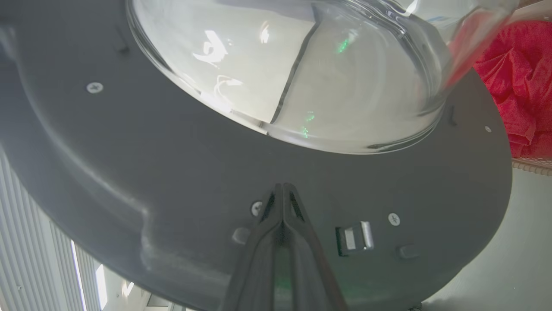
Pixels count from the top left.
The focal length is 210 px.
[request] Estimate the distance between the camera and pixel (476,274).
[reply] About 39.8 cm
[request] Depth to pixel (453,289), please.
[reply] About 42.8 cm
[request] At what distance from the camera does pixel (496,286) appear?
[reply] About 36.2 cm
[request] Camera-to-pixel (503,49) range?
[reply] About 28.4 cm
[request] Could you tell me how far apart pixel (496,286) and pixel (453,289) really are?
[reply] About 8.5 cm
